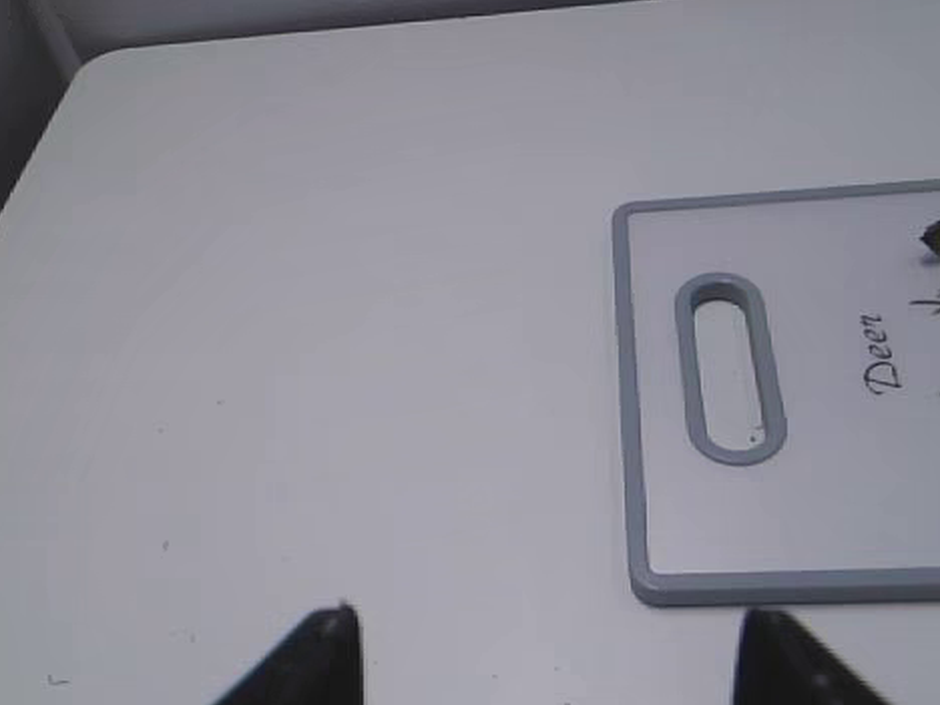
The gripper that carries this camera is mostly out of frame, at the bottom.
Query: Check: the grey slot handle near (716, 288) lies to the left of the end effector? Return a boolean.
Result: false
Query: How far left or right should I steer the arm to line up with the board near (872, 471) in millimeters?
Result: Approximately 132 mm to the right.
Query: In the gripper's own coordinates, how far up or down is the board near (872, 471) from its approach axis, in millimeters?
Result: In the gripper frame, the vertical correction needed to align with the board near (872, 471) is 83 mm down.
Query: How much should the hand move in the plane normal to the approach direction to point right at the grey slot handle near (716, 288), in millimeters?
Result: It's 84 mm to the right and 33 mm down in the gripper's frame.
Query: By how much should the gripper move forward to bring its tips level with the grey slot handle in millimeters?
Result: 358 mm in the pointing direction.
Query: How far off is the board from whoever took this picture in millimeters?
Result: 390 mm or so.
